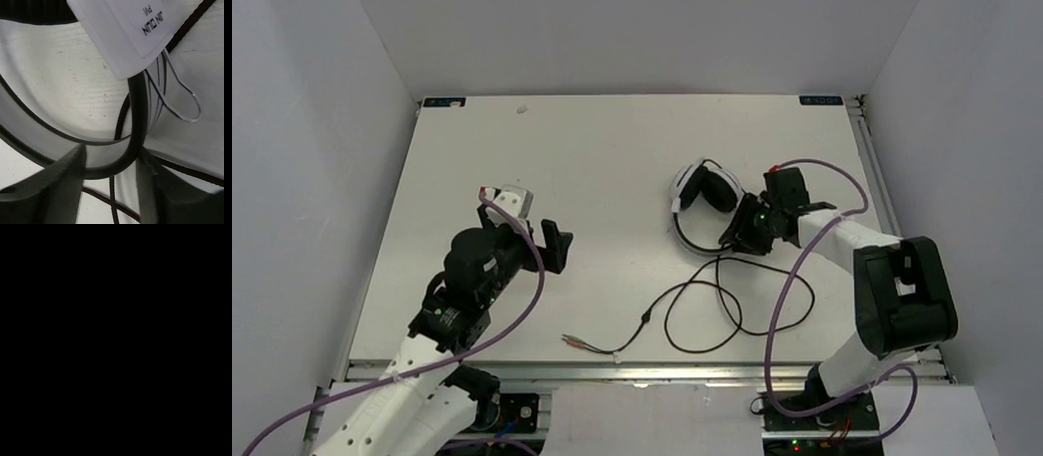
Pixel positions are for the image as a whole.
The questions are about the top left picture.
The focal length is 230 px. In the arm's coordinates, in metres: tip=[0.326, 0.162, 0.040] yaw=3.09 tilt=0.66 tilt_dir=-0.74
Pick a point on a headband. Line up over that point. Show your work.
Headband: pixel (10, 113)
Spot straight below the gripper: (110, 150)
Offset right in the image ≈ -0.088 m
Offset up in the image ≈ 0.008 m
Image right, in the arm's axes = (cos(yaw), sin(yaw)) = (cos(3.09), sin(3.09)) = (-0.999, 0.052)
Image up, in the arm's axes = (-sin(yaw), cos(yaw)) = (-0.052, -0.999)
Move = offset right × image right + offset up × image up = -0.088 × (-0.999, 0.052) + 0.008 × (-0.052, -0.999) = (0.087, -0.013) m
Target = tip + move = (0.326, 0.162) + (0.087, -0.013) = (0.413, 0.149) m
Length of the move = √(0.087² + (-0.013)²) = 0.088 m
Lined up already (within 0.02 m)? 0.088 ≥ 0.02, so no
